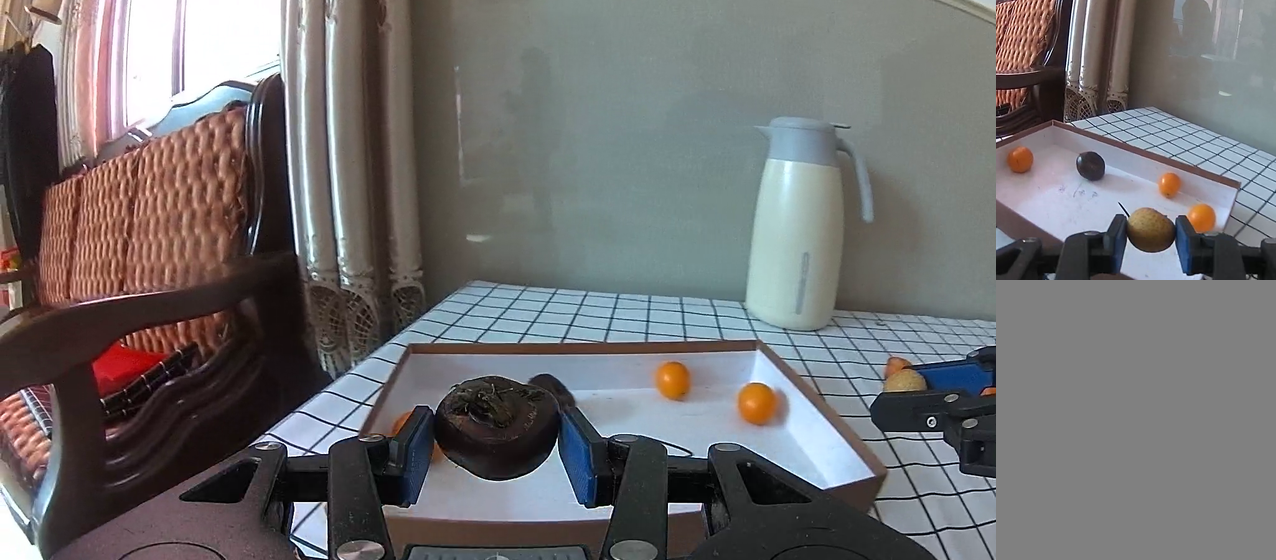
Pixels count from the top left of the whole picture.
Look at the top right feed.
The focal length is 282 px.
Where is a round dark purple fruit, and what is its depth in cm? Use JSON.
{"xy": [1090, 165], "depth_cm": 39.4}
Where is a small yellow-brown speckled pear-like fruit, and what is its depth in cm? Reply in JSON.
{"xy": [1151, 229], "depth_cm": 13.3}
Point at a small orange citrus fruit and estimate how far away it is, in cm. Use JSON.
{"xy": [1020, 158], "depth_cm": 38.0}
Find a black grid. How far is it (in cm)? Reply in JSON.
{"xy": [1271, 171], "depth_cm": 51.7}
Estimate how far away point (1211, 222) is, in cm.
31.7
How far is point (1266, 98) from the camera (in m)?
0.593
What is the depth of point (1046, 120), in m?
0.901
